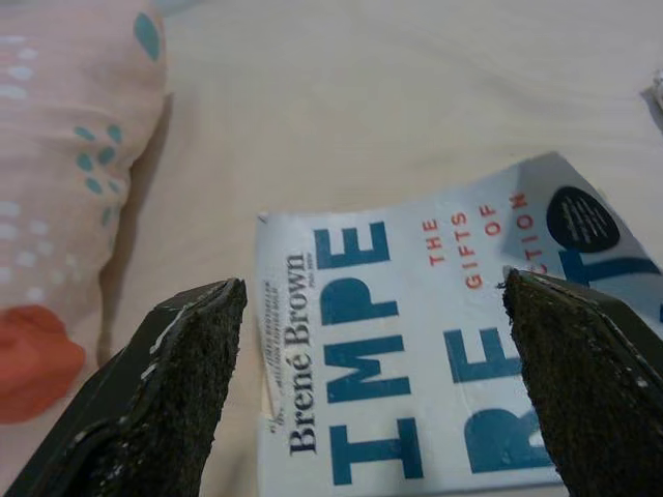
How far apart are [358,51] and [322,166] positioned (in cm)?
18.8

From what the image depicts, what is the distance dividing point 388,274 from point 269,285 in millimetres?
63

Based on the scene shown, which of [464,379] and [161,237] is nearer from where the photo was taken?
[464,379]

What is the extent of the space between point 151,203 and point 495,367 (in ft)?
0.91

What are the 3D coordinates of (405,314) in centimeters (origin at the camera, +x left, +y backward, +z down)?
(-3.4, -20.8, 3.2)

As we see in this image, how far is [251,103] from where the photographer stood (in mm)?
410

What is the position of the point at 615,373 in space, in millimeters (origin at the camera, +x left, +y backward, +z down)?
(-42, -64, 19)

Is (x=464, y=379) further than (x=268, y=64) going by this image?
No

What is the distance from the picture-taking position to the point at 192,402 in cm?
7.5

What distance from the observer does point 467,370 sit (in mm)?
190

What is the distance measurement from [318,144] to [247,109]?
0.351ft

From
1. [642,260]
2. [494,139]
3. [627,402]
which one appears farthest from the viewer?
[494,139]

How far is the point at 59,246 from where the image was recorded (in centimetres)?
21.8

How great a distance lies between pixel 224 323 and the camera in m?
0.09

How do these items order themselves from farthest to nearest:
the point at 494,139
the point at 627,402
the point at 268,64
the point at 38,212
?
1. the point at 268,64
2. the point at 494,139
3. the point at 38,212
4. the point at 627,402

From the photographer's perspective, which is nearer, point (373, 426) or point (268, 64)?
point (373, 426)

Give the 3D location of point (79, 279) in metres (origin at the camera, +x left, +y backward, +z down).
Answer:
(0.138, -0.228, 0.016)

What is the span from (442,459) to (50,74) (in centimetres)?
32.2

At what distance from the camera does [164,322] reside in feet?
0.24

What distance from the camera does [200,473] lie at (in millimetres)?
80

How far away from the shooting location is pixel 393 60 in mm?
407

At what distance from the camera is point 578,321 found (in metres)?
0.07

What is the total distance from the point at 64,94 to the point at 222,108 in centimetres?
16.1
